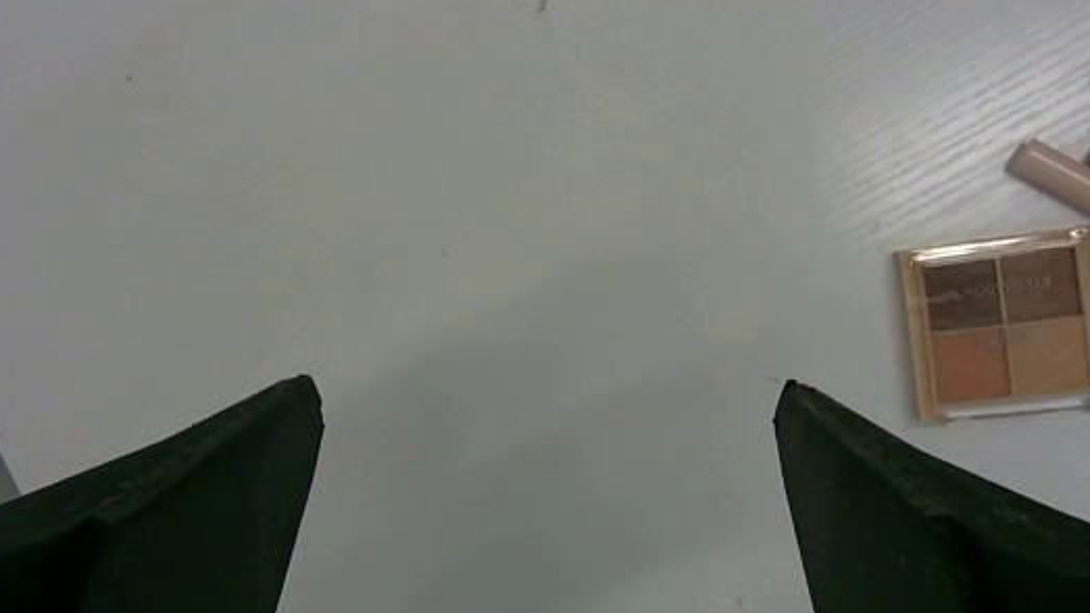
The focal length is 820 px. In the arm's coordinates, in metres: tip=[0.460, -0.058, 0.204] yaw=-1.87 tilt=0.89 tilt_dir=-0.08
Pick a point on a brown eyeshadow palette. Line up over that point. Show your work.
Brown eyeshadow palette: pixel (1007, 313)
Going straight down, the gripper lands at: (686, 337)
Error right in the picture ~ 0.119 m
Error up in the picture ~ 0.011 m
Picture right, in the arm's axes = (cos(yaw), sin(yaw)) = (cos(-1.87), sin(-1.87)) = (-0.295, -0.956)
Picture up, in the arm's axes = (-sin(yaw), cos(yaw)) = (0.956, -0.295)
Move = error right * picture right + error up * picture up = 0.119 * (-0.295, -0.956) + 0.011 * (0.956, -0.295) = (-0.025, -0.117) m
Target = tip + move = (0.460, -0.058) + (-0.025, -0.117) = (0.435, -0.175) m
Length of the move = sqrt((-0.025)**2 + (-0.117)**2) = 0.120 m
Already lined up (within 0.02 m)? 0.120 >= 0.02, so no
